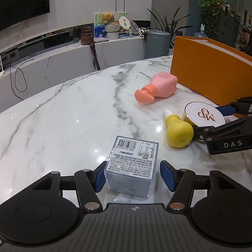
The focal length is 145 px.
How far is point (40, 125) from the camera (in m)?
0.223
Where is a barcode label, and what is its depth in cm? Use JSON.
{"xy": [132, 164], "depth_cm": 12.5}
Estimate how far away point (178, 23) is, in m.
1.645
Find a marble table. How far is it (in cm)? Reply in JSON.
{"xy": [57, 120], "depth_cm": 23.5}
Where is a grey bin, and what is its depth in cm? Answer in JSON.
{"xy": [157, 42], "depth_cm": 118.8}
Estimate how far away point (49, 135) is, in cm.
20.9
